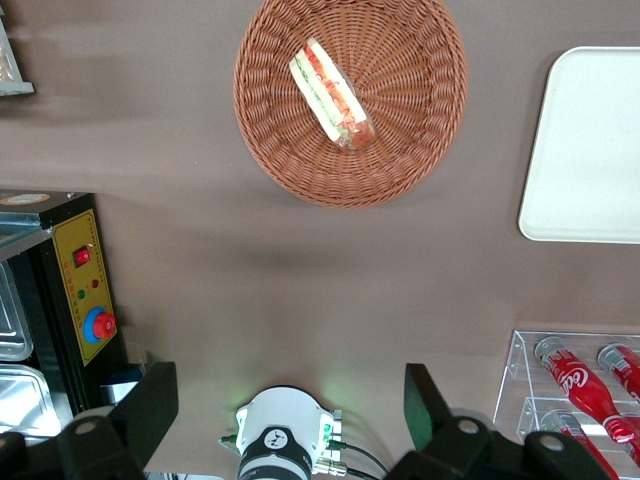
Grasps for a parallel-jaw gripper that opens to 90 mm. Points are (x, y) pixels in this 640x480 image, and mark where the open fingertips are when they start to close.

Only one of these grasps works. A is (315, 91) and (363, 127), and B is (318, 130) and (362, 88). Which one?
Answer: B

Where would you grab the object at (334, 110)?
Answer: [[313, 126], [360, 84]]

